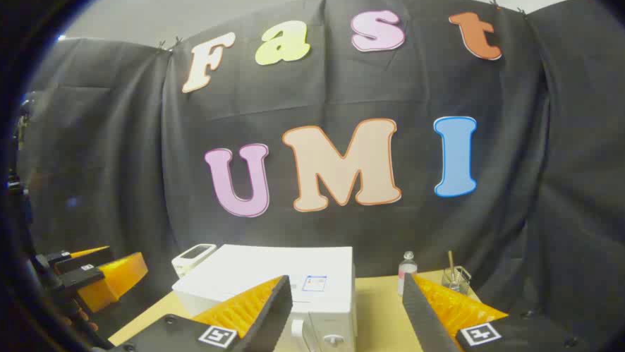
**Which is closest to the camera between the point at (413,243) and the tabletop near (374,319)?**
the tabletop near (374,319)

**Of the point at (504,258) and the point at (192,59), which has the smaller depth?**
the point at (504,258)

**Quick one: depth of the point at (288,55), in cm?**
about 70.1 centimeters

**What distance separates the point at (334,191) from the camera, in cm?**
about 72.9 centimeters

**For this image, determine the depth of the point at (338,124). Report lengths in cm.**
about 68.9 centimeters

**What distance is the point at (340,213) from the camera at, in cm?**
about 74.0 centimeters

